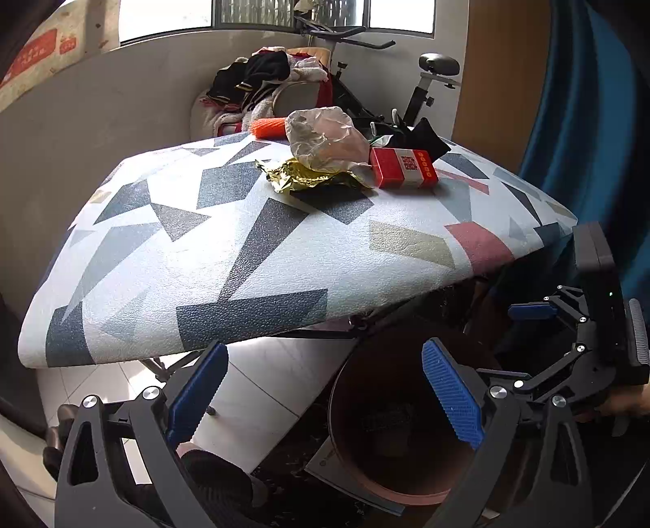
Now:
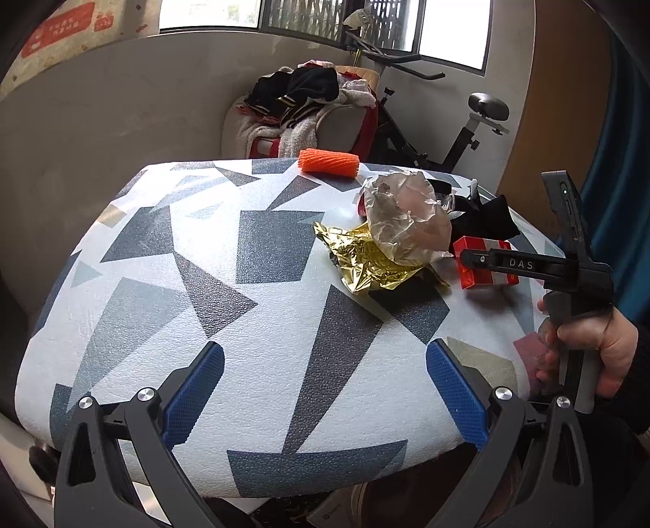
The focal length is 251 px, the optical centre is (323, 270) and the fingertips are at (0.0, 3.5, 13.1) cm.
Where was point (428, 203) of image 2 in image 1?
[344, 128]
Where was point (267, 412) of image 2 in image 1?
[209, 276]
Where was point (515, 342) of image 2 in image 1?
[447, 226]
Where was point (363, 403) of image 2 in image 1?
[286, 262]
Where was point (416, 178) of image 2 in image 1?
[334, 112]
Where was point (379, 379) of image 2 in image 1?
[302, 247]
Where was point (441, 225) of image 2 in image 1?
[358, 143]
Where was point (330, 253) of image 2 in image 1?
[267, 176]
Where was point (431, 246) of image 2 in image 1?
[349, 159]
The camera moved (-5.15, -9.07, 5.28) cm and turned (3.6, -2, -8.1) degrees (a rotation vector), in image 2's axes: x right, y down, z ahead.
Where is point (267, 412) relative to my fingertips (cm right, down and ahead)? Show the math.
Match in image 1: (209, 276)
Lens distortion: too large to triangulate
Estimated depth ≈ 14.5 cm
Right of the camera ≈ -3.8 cm
Down from the camera ≈ 9.5 cm
Offset = (right, down, depth) − fingertips = (-3.8, 9.5, 14.5) − (0.0, 3.5, 13.1) = (-3.8, 6.0, 1.4) cm
Would closing now pinch that exact spot? no
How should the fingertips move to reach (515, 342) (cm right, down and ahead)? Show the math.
Match in image 1: (447, 226)
Lens distortion: too large to triangulate
Estimated depth ≈ 20.2 cm
Right of the camera ≈ 20.7 cm
Down from the camera ≈ 7.8 cm
Offset = (right, down, depth) − fingertips = (20.7, 7.8, 20.2) − (0.0, 3.5, 13.1) = (20.7, 4.3, 7.1) cm
Would closing now pinch that exact spot? no
